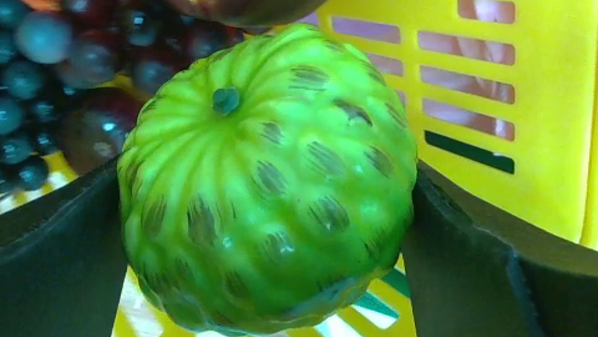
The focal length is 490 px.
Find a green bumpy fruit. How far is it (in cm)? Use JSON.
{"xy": [269, 160], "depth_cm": 9.7}
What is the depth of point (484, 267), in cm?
7.8
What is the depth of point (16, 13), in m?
0.225
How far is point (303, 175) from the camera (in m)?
0.096
